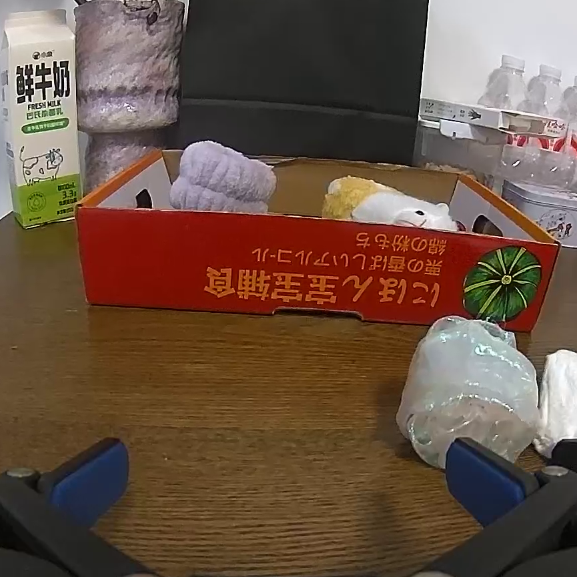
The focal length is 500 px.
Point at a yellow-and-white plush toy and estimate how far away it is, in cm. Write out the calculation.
Position in the image: (362, 201)
Endpoints: (326, 195), (449, 212)
Size in the image = sqrt((449 - 326)^2 + (212 - 195)^2) = 124 px
True size: about 10.0 cm
Depth = focal length * true size / size in the image = 500 * 10.0 / 124 = 40.3 cm
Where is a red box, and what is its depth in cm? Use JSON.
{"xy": [147, 255], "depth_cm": 30.8}
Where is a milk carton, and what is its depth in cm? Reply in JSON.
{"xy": [40, 41], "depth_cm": 39.5}
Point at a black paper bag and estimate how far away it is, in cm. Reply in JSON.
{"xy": [303, 45], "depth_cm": 45.9}
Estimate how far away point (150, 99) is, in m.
0.47
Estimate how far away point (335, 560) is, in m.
0.17
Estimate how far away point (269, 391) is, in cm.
25.9
